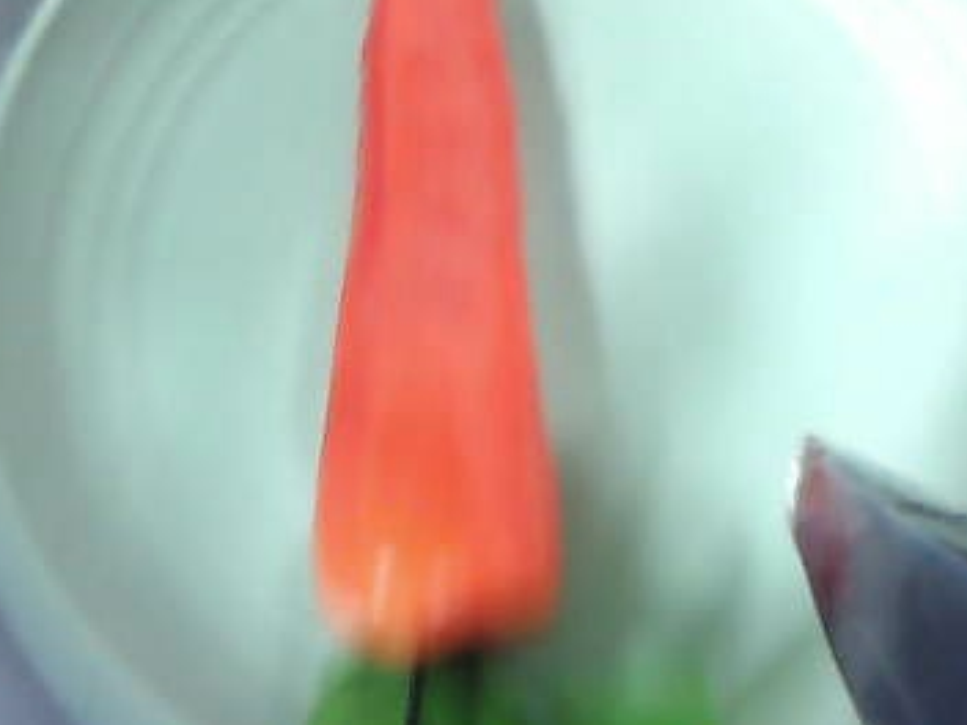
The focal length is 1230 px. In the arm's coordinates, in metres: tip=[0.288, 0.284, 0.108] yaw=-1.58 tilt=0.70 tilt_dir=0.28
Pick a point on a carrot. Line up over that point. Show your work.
Carrot: pixel (435, 317)
Spot straight below the gripper: (446, 507)
Offset right in the image ≈ -0.002 m
Offset up in the image ≈ 0.029 m
Image right, in the arm's axes = (cos(yaw), sin(yaw)) = (cos(-1.58), sin(-1.58)) = (-0.009, -1.000)
Image up, in the arm's axes = (-sin(yaw), cos(yaw)) = (1.000, -0.009)
Move = offset right · image right + offset up · image up = -0.002 · (-0.009, -1.000) + 0.029 · (1.000, -0.009) = (0.029, 0.002) m
Target = tip + move = (0.288, 0.284) + (0.029, 0.002) = (0.317, 0.286) m
Distance to move = √(0.029² + 0.002²) = 0.029 m
Lined up before the move (within 0.02 m)? 0.029 ≥ 0.02, so no
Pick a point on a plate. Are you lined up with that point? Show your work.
Plate: pixel (847, 127)
Spot straight below the gripper: (446, 507)
Offset right in the image ≈ 0.064 m
Offset up in the image ≈ 0.066 m
Image right, in the arm's axes = (cos(yaw), sin(yaw)) = (cos(-1.58), sin(-1.58)) = (-0.009, -1.000)
Image up, in the arm's axes = (-sin(yaw), cos(yaw)) = (1.000, -0.009)
Move = offset right · image right + offset up · image up = 0.064 · (-0.009, -1.000) + 0.066 · (1.000, -0.009) = (0.065, -0.065) m
Target = tip + move = (0.288, 0.284) + (0.065, -0.065) = (0.353, 0.219) m
Distance to move = √(0.065² + (-0.065)²) = 0.092 m
Lined up (within 0.02 m)? 0.092 ≥ 0.02, so no
